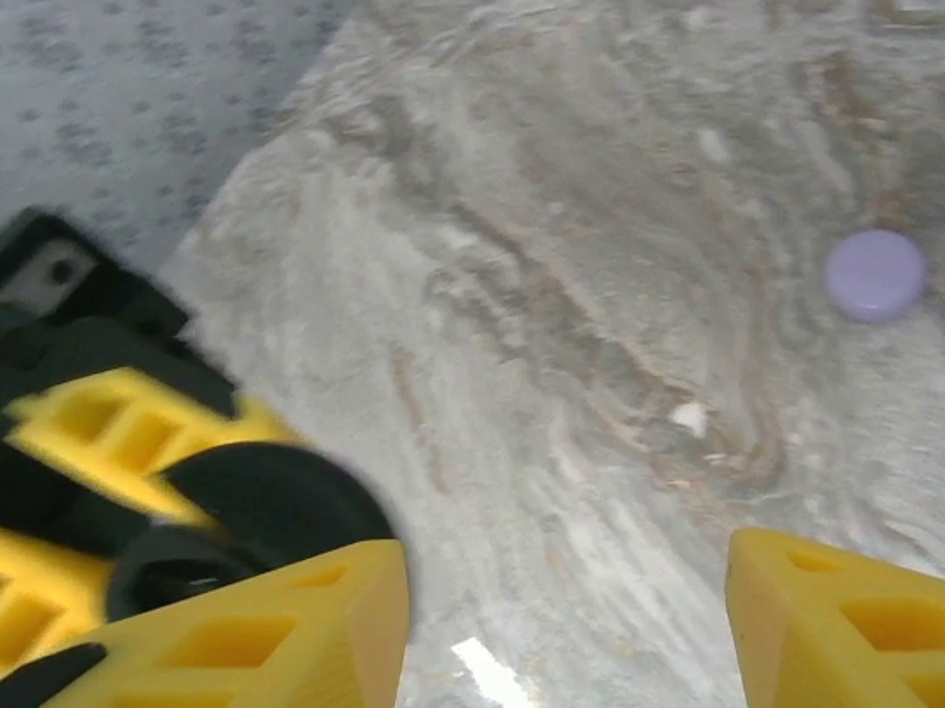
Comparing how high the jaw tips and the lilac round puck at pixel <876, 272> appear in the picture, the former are lower.
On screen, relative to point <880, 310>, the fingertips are lower.
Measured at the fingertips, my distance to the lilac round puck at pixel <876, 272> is 12 inches.
